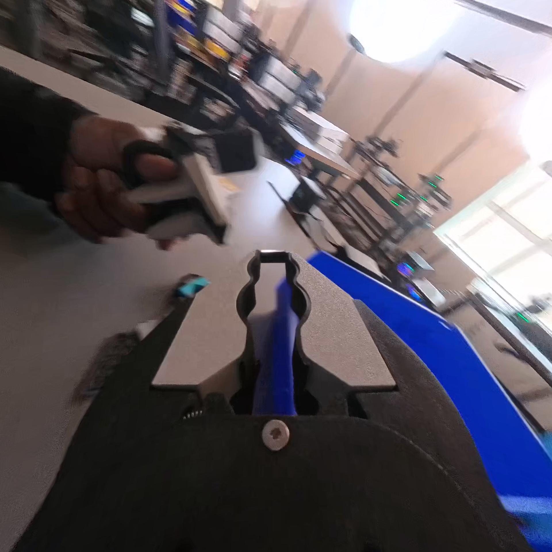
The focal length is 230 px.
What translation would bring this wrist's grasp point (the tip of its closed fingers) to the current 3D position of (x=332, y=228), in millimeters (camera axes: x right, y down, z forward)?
(162, -122, 508)

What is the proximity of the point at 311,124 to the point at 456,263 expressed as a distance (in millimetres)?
2802

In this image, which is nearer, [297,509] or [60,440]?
[297,509]

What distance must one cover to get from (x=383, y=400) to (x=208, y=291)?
0.07 meters

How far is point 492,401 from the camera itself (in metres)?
0.29

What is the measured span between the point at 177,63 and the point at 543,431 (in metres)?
5.47

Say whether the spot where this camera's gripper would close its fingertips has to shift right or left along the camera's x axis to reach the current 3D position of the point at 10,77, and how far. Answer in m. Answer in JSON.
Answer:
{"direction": "left", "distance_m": 0.216}

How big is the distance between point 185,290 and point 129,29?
3143 millimetres

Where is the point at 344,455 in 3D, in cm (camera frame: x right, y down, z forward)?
(1.4, 3.7, 4.8)

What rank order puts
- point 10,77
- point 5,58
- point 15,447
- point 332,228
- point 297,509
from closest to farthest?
1. point 297,509
2. point 15,447
3. point 10,77
4. point 5,58
5. point 332,228

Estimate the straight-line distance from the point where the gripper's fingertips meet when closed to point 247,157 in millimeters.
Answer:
171

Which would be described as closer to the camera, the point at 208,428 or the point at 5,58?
the point at 208,428

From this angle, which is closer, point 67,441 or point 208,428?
point 208,428

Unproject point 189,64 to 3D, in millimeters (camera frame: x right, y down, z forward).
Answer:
(-505, -1240, 1358)

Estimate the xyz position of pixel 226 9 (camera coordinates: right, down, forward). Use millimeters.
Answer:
(-534, -2863, 2492)

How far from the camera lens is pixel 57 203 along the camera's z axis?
0.18 m

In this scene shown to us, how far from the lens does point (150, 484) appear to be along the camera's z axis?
4.3 cm

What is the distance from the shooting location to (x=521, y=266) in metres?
2.80

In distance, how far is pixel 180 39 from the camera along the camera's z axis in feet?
5.90

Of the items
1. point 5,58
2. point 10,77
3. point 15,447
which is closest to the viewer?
point 15,447

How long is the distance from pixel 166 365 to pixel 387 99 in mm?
4520

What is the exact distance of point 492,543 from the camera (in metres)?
0.04

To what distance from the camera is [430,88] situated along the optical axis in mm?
3004

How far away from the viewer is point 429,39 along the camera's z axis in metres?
3.00

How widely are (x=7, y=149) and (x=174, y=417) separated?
0.28 m

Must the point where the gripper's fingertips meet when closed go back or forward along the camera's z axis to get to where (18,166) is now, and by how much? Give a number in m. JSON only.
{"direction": "forward", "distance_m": 0.047}

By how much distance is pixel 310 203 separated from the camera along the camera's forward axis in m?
0.59
